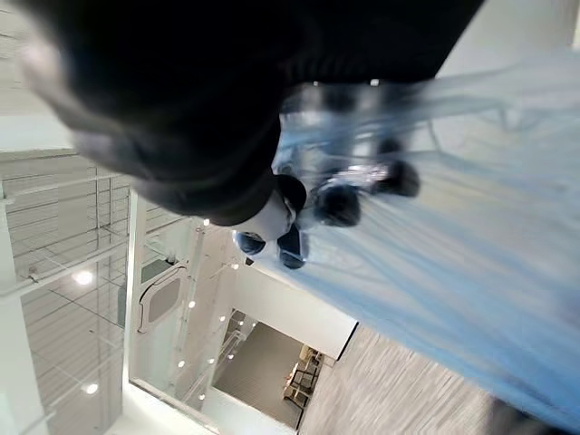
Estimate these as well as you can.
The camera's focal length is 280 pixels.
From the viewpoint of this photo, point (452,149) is 10.9 cm away.
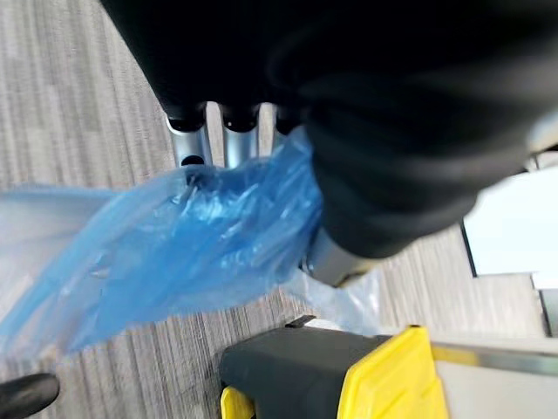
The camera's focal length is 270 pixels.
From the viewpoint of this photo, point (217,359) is 67.8 cm away.
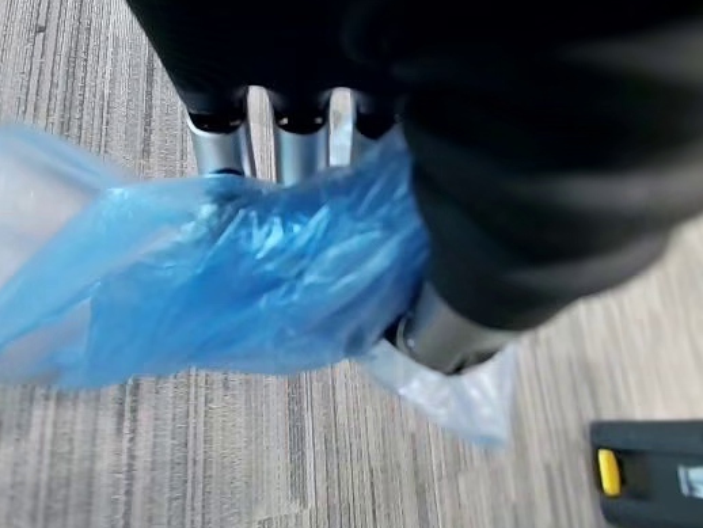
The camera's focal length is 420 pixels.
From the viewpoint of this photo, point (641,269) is 7.3 cm away.
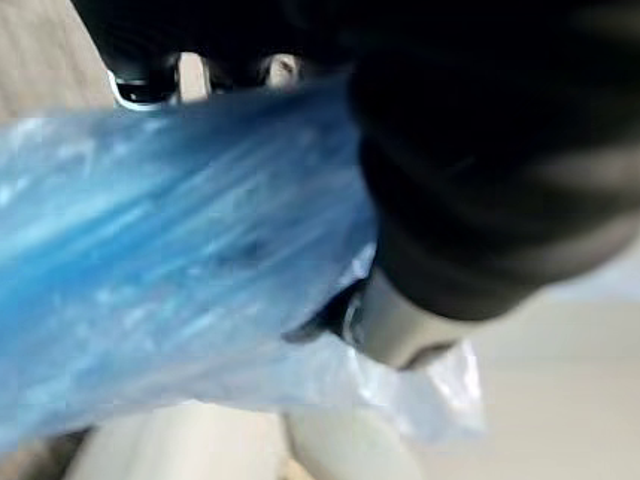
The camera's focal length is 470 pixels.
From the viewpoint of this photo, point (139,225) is 11.9 cm away.
